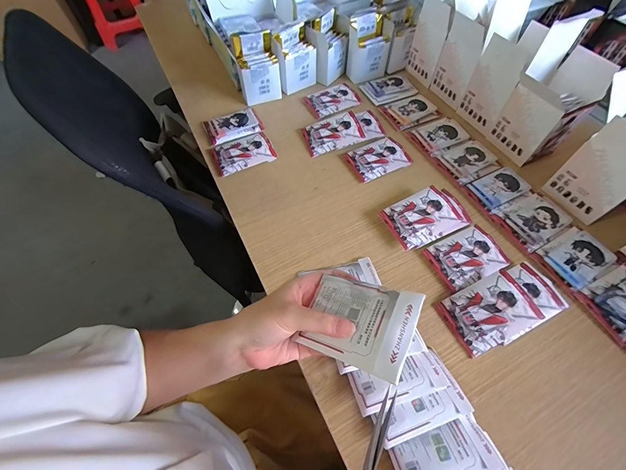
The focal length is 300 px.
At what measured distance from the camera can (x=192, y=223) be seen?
0.607 m

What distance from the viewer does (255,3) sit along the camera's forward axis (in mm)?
658

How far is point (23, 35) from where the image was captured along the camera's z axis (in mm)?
489

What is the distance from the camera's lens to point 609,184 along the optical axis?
0.416m

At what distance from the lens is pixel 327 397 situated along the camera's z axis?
0.343 metres

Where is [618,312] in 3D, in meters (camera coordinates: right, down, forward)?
(0.381, 0.097, 0.375)

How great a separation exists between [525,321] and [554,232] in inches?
6.42

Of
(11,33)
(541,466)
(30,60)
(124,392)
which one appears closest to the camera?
(124,392)

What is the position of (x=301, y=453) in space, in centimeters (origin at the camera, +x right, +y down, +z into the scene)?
(-1.7, 32.9, 45.3)

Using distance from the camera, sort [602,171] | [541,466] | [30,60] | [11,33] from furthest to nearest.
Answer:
[30,60] > [11,33] > [602,171] > [541,466]

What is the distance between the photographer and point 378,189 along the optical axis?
0.505 m

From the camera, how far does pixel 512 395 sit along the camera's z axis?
344 millimetres

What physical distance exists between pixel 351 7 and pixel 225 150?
0.409m

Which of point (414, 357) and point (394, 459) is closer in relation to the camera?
point (394, 459)

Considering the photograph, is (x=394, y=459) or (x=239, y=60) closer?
(x=394, y=459)

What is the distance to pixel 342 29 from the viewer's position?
2.071 ft

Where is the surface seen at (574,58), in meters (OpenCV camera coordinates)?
(0.419, -0.284, 0.483)

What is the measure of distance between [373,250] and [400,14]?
1.759 ft

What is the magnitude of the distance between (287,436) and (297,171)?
428mm

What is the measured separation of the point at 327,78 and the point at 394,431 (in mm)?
643

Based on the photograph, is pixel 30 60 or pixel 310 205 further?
pixel 30 60

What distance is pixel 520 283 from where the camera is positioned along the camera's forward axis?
0.404 meters

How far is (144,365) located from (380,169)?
1.435 ft
